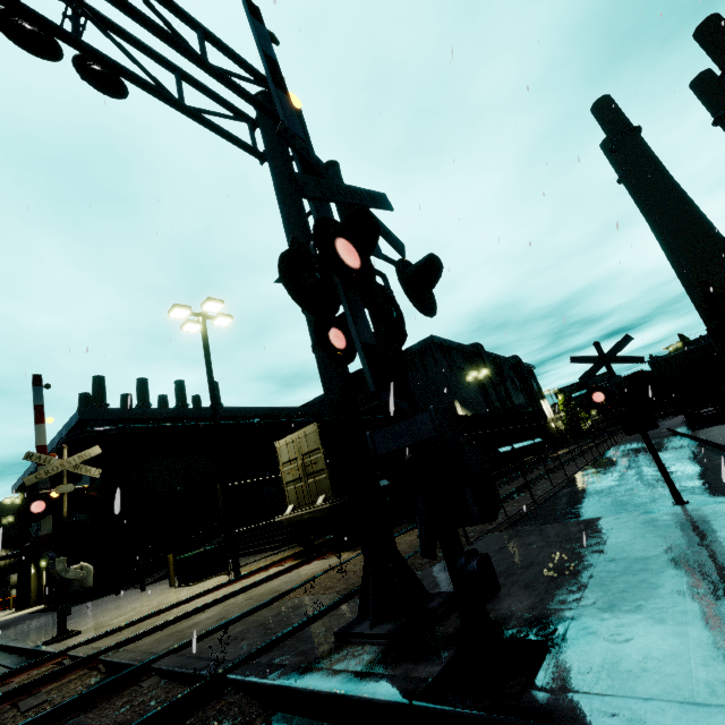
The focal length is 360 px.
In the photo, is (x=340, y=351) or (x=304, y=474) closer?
(x=340, y=351)

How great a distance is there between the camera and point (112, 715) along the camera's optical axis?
4.21 metres

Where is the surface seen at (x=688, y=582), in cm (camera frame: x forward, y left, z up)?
(318, -286, -194)

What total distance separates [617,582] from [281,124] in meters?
5.62

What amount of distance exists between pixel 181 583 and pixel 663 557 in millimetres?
15381

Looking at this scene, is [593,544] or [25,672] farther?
[25,672]

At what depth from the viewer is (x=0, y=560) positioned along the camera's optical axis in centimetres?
5300

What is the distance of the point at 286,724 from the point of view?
3160 mm

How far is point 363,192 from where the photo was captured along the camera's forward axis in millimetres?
4324

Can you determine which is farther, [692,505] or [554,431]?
[554,431]

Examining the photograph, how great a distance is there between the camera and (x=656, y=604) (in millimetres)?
2982

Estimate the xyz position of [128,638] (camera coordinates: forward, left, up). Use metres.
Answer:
(6.88, 4.44, -5.23)

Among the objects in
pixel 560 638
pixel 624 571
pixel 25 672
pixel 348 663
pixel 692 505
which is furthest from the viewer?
pixel 25 672

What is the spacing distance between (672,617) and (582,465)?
1650 centimetres

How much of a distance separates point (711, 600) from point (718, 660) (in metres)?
0.86

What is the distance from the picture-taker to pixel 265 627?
549 cm

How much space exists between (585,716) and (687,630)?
1171 millimetres

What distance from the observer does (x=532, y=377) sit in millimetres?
71812

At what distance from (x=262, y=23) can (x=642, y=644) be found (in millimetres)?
7300

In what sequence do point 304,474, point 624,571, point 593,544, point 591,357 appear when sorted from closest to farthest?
point 624,571
point 593,544
point 591,357
point 304,474

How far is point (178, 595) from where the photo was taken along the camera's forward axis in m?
11.7

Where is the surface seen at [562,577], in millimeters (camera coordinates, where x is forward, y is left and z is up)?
(4117, -2271, -2438)

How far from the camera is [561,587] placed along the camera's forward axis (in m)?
3.85
